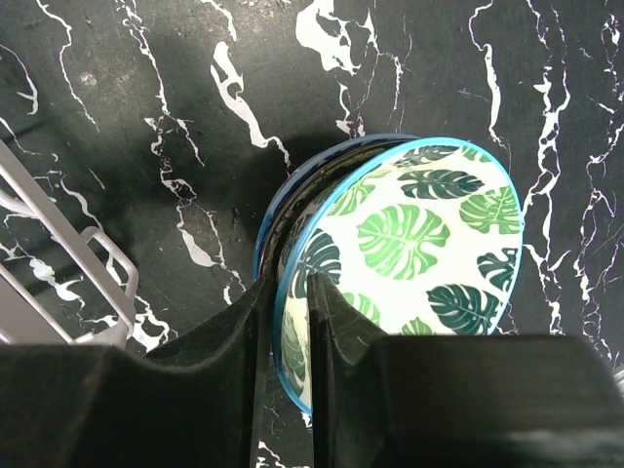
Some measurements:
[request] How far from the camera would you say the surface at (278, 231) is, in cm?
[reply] 14.8 centimetres
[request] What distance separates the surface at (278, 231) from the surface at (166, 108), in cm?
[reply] 8.7 centimetres
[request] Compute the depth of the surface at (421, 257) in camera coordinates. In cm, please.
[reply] 19.5 centimetres
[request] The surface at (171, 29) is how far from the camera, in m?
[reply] 0.168 metres
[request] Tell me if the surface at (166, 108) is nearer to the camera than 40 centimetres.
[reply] yes
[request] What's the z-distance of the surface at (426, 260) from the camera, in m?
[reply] 0.195 metres
